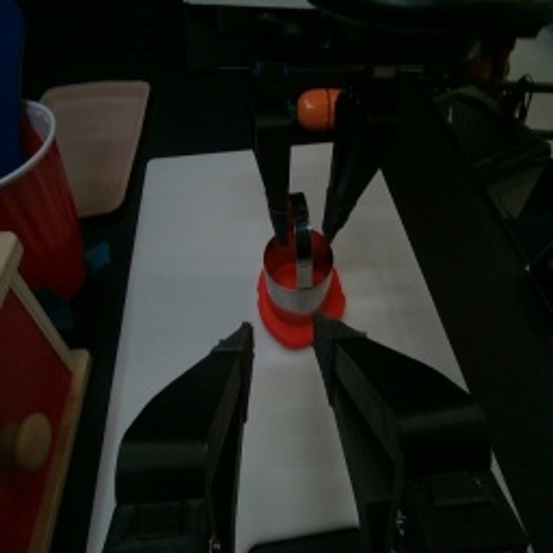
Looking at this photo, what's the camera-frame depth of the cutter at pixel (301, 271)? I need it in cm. 23.7cm
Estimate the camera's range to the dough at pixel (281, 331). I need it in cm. 26.6cm
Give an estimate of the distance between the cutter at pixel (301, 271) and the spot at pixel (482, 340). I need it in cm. 16.6cm
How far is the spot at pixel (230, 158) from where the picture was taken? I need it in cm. 40.0cm
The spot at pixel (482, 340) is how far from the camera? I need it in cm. 28.0cm
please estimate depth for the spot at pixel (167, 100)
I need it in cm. 46.8cm
